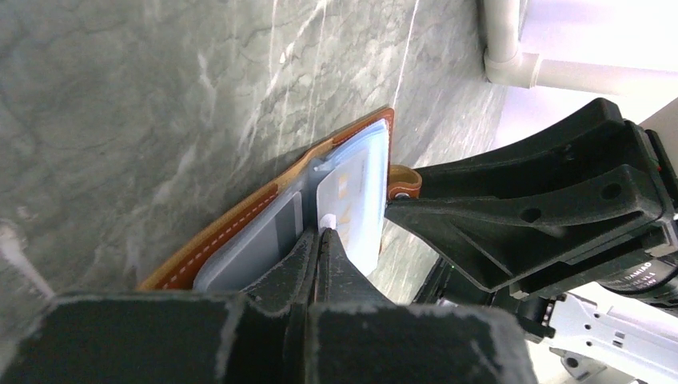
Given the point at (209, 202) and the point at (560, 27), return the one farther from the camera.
The point at (560, 27).
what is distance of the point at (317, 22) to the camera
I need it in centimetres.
Roughly 12.2 cm.
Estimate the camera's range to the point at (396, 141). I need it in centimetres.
Roughly 21.9 cm.
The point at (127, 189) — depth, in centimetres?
Roughly 8.4 cm.
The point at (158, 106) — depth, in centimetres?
Roughly 8.4 cm.
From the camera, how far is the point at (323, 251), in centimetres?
Roughly 11.3 cm.
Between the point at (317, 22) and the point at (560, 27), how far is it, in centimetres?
Roughly 55.7 cm.
